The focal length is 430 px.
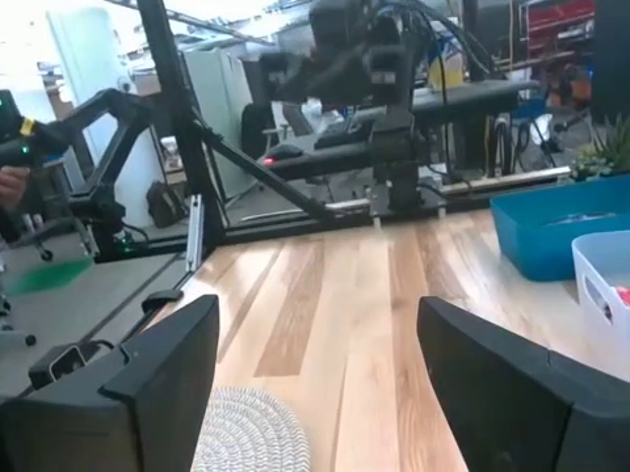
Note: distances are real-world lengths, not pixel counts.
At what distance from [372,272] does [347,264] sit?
0.170ft

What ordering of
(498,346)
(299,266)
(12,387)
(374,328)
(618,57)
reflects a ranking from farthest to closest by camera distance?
(618,57) > (12,387) > (299,266) > (374,328) > (498,346)

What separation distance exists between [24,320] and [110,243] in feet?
8.392

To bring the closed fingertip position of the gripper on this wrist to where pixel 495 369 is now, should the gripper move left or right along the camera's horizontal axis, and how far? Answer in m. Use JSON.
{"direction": "right", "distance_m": 0.030}

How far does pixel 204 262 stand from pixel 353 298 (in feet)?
1.132

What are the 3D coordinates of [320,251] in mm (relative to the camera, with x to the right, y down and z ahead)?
(8, 25, 695)

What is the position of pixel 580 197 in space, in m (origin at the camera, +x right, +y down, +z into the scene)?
(0.328, -0.048, 0.553)

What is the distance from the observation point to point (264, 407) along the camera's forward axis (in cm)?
35.5

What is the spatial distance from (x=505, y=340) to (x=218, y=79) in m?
4.716

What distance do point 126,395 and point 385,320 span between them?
42.4 cm

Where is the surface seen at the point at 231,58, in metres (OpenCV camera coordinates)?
(-0.876, -1.860, 4.406)

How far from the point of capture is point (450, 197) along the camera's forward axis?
0.769 m

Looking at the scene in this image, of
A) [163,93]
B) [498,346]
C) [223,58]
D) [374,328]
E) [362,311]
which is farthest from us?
[223,58]

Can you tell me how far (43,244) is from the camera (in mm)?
4251

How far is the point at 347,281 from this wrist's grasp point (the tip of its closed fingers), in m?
0.466

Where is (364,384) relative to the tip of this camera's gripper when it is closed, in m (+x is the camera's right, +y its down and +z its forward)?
(0.041, 0.110, 0.264)

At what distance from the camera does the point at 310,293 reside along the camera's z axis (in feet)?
1.843

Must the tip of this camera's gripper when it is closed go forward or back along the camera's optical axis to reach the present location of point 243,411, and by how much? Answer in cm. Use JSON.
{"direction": "forward", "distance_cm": 24.6}

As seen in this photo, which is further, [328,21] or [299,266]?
[299,266]

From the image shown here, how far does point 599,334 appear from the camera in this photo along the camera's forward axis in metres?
0.359

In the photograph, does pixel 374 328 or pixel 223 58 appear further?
pixel 223 58

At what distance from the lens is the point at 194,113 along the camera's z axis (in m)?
0.745

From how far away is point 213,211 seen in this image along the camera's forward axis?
31.81 inches

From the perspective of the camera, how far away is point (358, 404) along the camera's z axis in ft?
1.154

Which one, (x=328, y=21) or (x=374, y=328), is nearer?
(x=374, y=328)

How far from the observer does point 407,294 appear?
51.1cm

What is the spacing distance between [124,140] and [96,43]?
3686 millimetres
